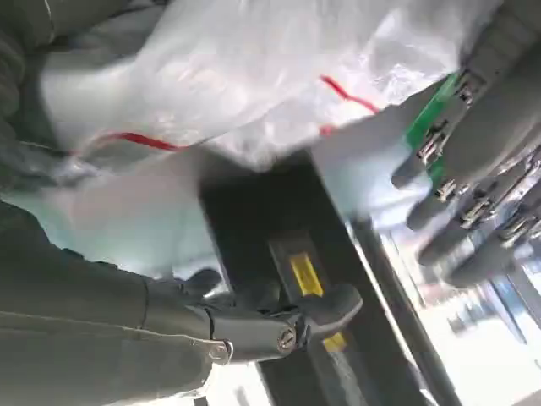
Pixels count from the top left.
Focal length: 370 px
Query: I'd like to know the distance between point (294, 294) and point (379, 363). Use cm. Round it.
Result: 9 centimeters
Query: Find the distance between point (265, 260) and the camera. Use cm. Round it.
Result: 35 centimeters
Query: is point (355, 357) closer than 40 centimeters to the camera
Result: yep
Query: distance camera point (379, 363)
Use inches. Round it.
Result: 13 inches
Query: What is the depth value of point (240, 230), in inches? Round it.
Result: 14 inches
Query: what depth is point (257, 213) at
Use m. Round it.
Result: 0.38 meters
